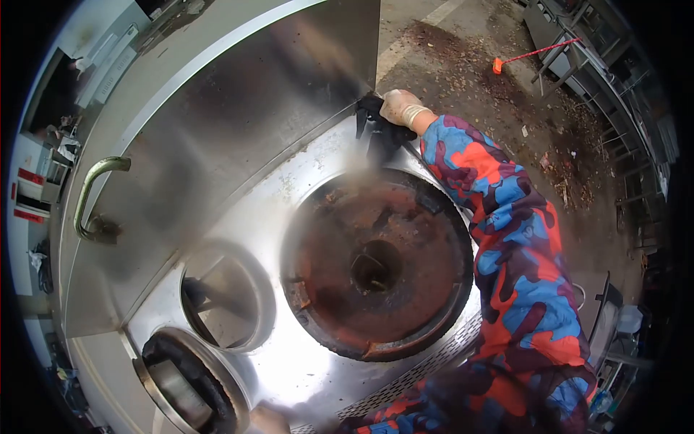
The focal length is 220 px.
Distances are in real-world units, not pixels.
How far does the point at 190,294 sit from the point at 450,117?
30.52 inches

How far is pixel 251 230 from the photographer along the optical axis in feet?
1.650

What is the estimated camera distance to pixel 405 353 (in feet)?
1.160

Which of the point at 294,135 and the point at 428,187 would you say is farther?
the point at 294,135

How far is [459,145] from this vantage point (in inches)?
11.23

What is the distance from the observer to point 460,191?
0.294m

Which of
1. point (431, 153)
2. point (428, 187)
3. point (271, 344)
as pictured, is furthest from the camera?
point (271, 344)

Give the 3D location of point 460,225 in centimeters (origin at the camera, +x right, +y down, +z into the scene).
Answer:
(22.8, 2.0, 40.2)

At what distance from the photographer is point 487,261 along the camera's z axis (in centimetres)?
21.7

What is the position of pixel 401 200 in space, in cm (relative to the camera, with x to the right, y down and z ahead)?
(11.1, -3.1, 44.1)

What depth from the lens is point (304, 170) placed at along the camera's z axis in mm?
527

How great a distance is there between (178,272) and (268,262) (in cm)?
31.7

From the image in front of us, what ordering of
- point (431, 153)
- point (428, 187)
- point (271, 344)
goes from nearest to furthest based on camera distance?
point (431, 153) < point (428, 187) < point (271, 344)

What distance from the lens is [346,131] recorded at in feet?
1.766

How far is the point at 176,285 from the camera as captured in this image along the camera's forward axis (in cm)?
48.6

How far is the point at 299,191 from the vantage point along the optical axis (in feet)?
1.692

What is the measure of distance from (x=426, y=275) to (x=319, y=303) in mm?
245

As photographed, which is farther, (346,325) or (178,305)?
(178,305)

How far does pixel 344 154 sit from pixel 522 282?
18.45 inches

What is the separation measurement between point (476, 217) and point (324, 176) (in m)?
0.358

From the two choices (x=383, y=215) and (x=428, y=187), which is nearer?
(x=428, y=187)

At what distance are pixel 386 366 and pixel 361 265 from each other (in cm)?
63.3

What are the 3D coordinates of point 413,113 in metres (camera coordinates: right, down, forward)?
(0.116, -0.176, 0.341)
